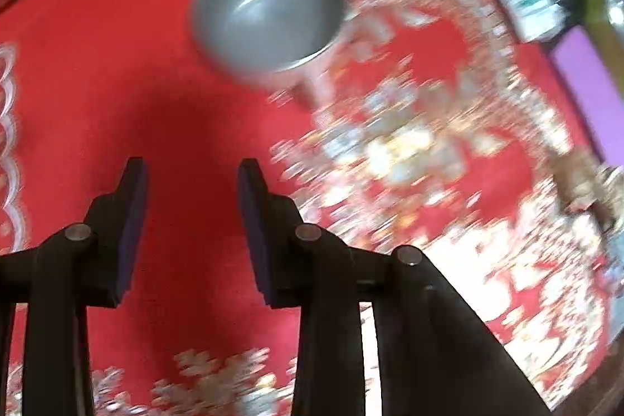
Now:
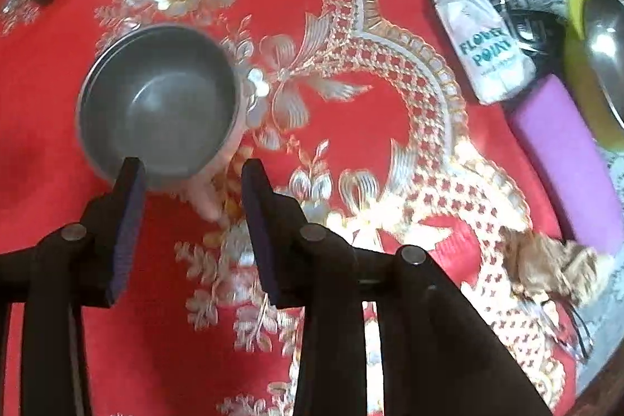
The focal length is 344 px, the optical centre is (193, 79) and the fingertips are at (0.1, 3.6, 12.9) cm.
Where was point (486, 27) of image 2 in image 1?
out of view
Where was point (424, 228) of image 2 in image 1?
[487, 137]
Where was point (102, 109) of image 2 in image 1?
[211, 13]
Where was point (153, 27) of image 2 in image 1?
out of view
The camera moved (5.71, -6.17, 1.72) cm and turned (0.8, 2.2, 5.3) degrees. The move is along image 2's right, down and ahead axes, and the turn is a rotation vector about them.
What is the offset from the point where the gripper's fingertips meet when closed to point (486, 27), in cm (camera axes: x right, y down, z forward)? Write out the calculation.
Match in image 1: out of view, so can't triangulate
Depth ≈ 15.5 cm
Right of the camera ≈ 18.3 cm
Down from the camera ≈ -3.3 cm
Offset = (right, down, depth) − fingertips = (18.3, -3.3, 15.5) − (0.1, 3.6, 12.9) = (18.2, -6.9, 2.6) cm
Is that point where the fingertips would close? no
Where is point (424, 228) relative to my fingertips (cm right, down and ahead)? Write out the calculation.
Match in image 1: (487, 137)
Lens distortion: too large to triangulate
Depth ≈ 15.0 cm
Right of the camera ≈ 13.2 cm
Down from the camera ≈ 8.5 cm
Offset = (right, down, depth) − fingertips = (13.2, 8.5, 15.0) − (0.1, 3.6, 12.9) = (13.1, 4.9, 2.1) cm
Is that point where the fingertips would close? no
